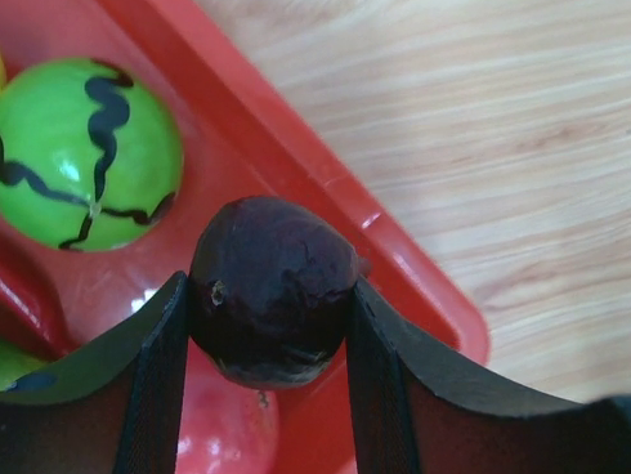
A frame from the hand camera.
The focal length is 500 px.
If a cloth were dragged sideways across the view toward the right, which would be the final one it met, the dark purple fruit located at (274, 274) or the green ball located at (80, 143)?

The dark purple fruit.

A person stands across from the camera looking straight at it. To that person, is the red fruit located at (229, 429) on the right or left side of the green ball?

Left.

First claim: the green ball is nearer the camera than the dark purple fruit located at (274, 274). Second claim: the dark purple fruit located at (274, 274) is nearer the camera than the green ball. Which is true, the first claim or the second claim?

The second claim.

